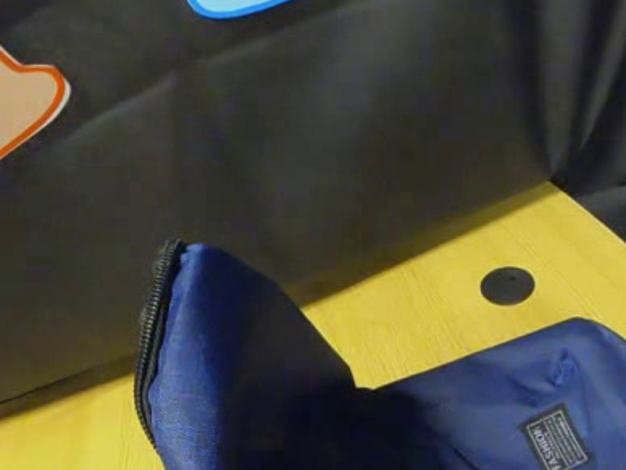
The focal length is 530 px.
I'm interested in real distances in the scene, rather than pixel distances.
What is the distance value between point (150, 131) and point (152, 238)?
116mm

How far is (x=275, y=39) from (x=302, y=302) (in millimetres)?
321

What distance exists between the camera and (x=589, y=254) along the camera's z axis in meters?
0.494

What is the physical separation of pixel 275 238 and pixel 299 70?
185 mm

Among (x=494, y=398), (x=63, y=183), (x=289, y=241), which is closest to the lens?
(x=494, y=398)

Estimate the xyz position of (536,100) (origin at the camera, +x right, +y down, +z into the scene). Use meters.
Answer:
(0.237, -0.163, 0.496)

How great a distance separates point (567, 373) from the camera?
309 mm

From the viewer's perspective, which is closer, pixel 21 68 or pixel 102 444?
pixel 21 68

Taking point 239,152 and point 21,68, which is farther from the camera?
point 239,152

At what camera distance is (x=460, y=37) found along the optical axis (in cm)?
43.9

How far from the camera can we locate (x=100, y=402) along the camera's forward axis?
548 millimetres

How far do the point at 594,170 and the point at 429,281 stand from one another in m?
0.273

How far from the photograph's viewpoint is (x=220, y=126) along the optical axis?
0.429 metres

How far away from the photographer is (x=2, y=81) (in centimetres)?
33.7

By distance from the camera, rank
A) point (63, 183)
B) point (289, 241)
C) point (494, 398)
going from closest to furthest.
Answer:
1. point (494, 398)
2. point (63, 183)
3. point (289, 241)

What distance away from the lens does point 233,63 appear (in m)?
0.403

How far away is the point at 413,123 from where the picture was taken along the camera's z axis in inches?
18.79

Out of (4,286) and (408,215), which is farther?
(408,215)

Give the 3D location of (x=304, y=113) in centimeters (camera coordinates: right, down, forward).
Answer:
(-0.5, -12.0, 44.5)

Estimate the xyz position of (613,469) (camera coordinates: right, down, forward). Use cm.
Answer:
(18.3, 14.3, 23.7)

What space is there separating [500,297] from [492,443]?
0.747 ft

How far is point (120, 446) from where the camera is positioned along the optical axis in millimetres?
482

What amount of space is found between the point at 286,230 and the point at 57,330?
268mm
